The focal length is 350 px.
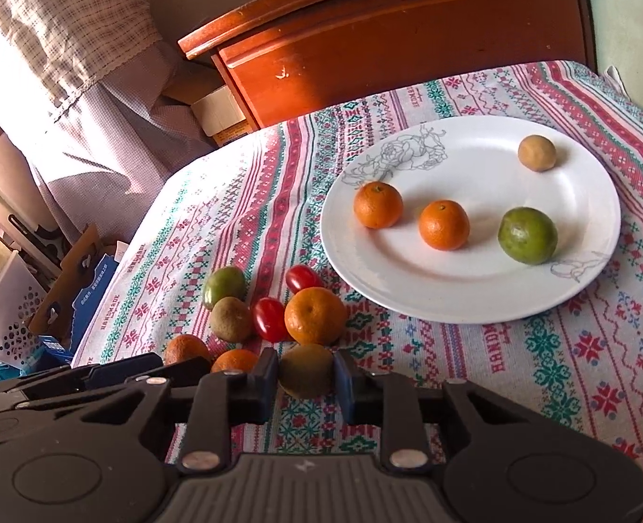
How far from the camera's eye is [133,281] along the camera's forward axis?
31.3 centimetres

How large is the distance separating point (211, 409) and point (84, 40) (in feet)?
2.022

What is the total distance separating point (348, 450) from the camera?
14.2 centimetres

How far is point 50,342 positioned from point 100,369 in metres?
0.398

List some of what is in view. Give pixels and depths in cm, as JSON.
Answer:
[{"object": "white plate", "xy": [474, 297], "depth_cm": 16.2}, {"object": "small brown fruit", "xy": [537, 153], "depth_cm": 19.3}, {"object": "brownish-green fruit", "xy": [306, 371], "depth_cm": 13.1}, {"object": "green fruit", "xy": [528, 235], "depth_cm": 15.3}]

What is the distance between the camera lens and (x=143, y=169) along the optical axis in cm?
53.5

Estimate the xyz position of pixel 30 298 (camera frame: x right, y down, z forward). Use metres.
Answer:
(-0.602, 0.072, 0.545)

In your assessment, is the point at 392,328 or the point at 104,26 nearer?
the point at 392,328

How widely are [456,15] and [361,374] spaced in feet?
1.217

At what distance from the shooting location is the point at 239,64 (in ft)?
1.195

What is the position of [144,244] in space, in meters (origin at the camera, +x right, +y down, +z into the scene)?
(-0.197, -0.020, 0.358)

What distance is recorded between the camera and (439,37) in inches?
12.17

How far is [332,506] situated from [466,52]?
41.2 cm

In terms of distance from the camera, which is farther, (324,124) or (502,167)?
(324,124)

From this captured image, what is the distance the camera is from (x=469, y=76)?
323 millimetres

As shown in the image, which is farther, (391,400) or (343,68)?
(343,68)

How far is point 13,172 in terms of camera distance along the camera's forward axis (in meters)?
0.539

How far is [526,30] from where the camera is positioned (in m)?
0.277
